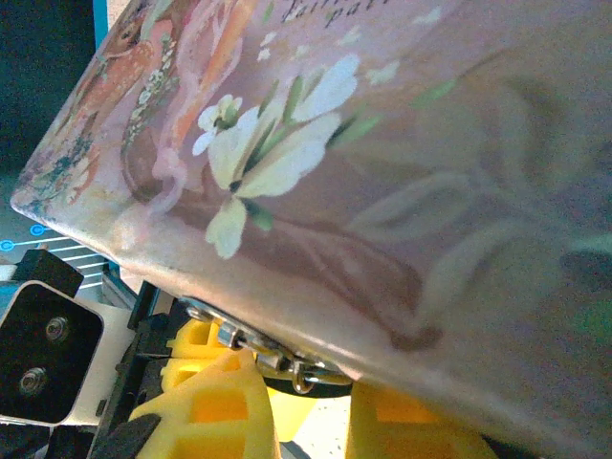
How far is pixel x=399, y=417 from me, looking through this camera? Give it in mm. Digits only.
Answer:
62
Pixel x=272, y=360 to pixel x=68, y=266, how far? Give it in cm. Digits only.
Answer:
11.2
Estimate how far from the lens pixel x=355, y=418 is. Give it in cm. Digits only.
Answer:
6.2
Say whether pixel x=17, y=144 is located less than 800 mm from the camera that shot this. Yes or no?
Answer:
yes
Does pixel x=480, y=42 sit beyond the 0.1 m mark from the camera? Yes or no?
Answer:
no
